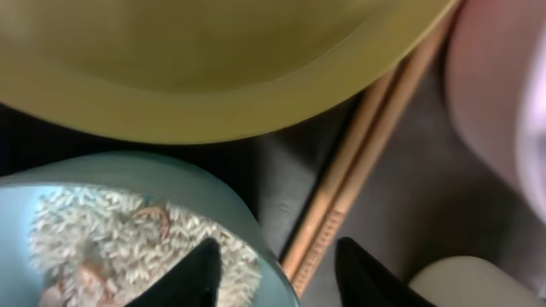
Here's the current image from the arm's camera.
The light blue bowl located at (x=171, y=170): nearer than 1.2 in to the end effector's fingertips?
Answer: No.
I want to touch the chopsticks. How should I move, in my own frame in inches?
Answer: 1.4 in right, 0.8 in up and 1.2 in forward, relative to the hand.
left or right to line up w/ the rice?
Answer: The rice? left.
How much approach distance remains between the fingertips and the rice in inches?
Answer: Roughly 0.5 in.
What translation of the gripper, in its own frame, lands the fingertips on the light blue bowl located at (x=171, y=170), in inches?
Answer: The hand-frame displacement from the fingertips to the light blue bowl located at (x=171, y=170) is 1.3 in left, 1.1 in up and 0.3 in forward.
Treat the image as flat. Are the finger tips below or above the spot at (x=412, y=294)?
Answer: The finger tips appear above the spot at (x=412, y=294) in the image.
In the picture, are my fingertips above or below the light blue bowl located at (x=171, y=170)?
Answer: In the picture, the fingertips are below the light blue bowl located at (x=171, y=170).
